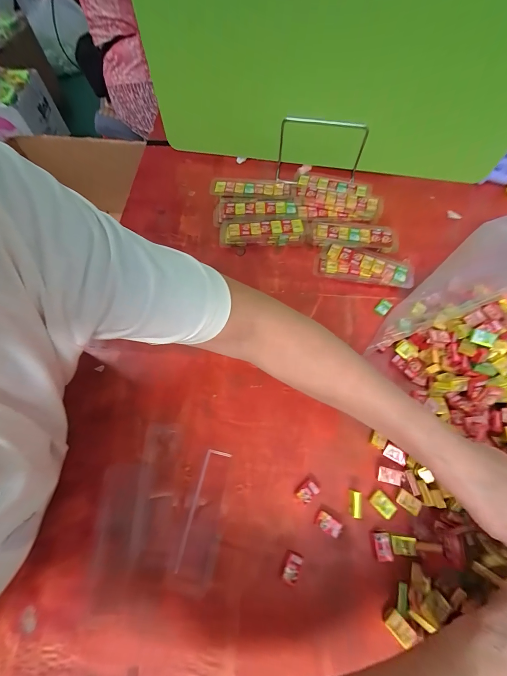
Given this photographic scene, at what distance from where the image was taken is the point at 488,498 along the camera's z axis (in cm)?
22.1

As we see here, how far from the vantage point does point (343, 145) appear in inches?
20.32

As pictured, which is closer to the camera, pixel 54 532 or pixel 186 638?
pixel 186 638

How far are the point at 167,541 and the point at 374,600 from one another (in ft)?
0.710

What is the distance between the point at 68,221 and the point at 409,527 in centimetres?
40.9

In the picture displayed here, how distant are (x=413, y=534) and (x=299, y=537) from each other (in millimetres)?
120

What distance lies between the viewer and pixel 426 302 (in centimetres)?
40.9

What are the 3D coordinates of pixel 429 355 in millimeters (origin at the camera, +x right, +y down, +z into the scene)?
(238, 24, 377)

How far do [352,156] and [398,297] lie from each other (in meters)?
0.311

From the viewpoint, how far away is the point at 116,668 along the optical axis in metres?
0.254

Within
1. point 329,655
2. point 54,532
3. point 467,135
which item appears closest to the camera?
point 329,655

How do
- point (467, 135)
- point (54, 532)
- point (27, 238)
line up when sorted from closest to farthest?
point (27, 238)
point (54, 532)
point (467, 135)

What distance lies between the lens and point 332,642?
263 mm

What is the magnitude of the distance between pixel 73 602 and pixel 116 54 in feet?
4.276

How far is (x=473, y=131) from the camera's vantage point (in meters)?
0.503

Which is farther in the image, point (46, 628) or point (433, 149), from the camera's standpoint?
point (433, 149)

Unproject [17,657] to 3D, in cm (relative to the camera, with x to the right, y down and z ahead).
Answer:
(-21.9, 29.7, 25.9)

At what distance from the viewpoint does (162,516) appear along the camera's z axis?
306mm

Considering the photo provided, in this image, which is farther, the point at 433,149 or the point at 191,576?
the point at 433,149

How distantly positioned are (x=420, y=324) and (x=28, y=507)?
45.9 centimetres

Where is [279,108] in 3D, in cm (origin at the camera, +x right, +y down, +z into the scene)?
(4.4, -39.7, 48.2)

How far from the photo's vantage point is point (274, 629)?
10.50 inches

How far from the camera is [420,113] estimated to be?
1.500ft
